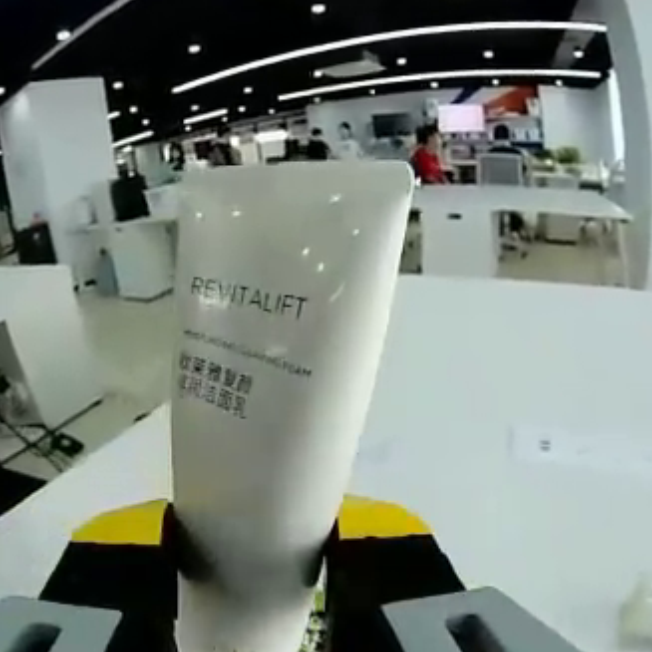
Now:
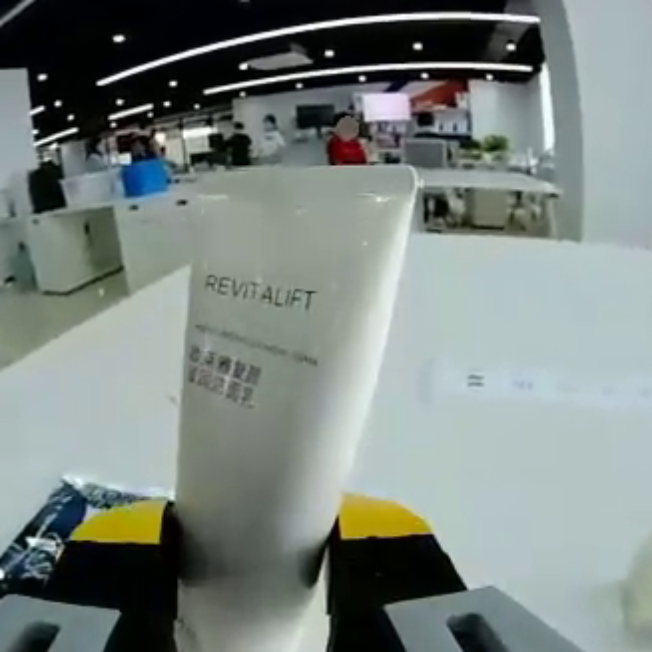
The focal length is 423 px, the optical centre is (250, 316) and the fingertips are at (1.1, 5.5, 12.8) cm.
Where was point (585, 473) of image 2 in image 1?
[606, 526]
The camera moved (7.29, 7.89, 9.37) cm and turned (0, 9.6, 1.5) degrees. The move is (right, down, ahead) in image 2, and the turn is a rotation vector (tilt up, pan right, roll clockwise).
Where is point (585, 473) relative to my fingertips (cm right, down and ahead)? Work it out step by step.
In image 1: (606, 526)
Lens distortion: too large to triangulate
Depth ≈ 18.5 cm
Right of the camera ≈ 20.6 cm
Down from the camera ≈ 9.7 cm
Offset = (right, down, depth) - fingertips = (20.6, 9.7, 18.5) - (1.1, 5.5, 12.8) = (19.5, 4.2, 5.7) cm
Is that point where the fingertips would close? no
